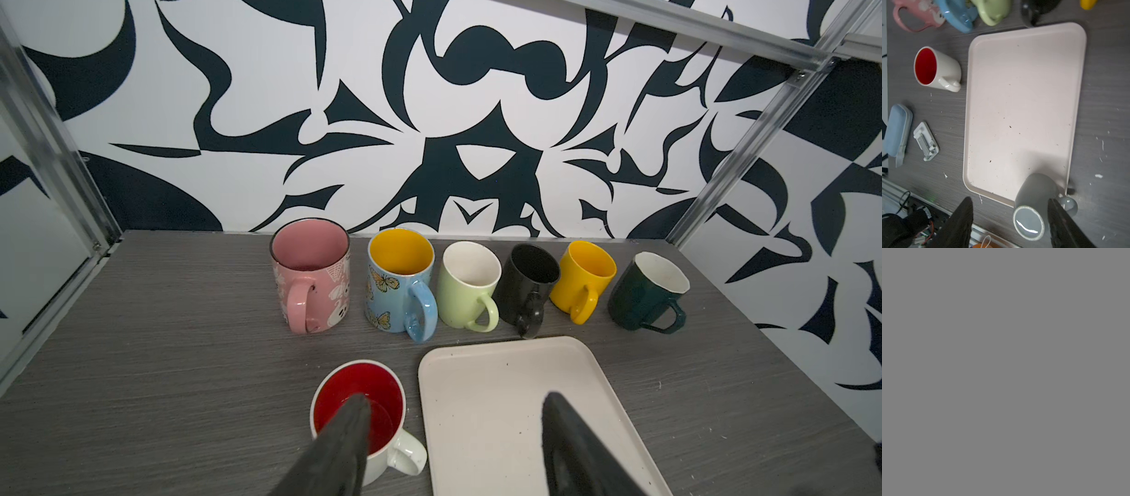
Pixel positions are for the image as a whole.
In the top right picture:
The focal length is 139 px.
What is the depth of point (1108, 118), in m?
0.258
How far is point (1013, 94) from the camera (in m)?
0.328
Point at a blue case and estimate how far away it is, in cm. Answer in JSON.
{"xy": [898, 131], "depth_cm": 46.2}
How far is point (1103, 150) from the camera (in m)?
0.264
